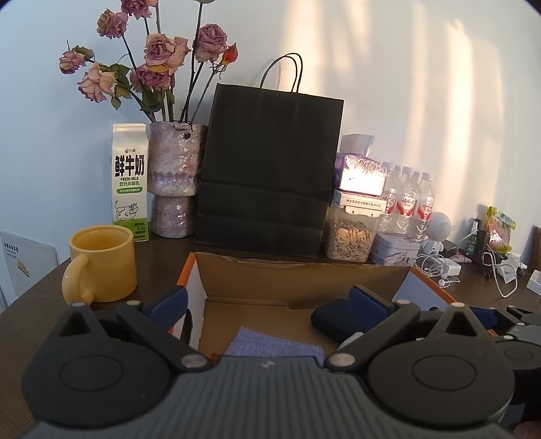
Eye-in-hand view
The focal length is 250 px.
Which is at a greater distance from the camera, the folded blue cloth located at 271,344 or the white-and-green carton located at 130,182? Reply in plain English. Probably the white-and-green carton.
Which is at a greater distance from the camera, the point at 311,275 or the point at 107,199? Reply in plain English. Probably the point at 107,199.
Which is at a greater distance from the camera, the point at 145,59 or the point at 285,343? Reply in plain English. Probably the point at 145,59.
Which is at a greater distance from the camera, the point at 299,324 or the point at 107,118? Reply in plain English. Probably the point at 107,118.
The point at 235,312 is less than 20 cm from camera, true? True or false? False.
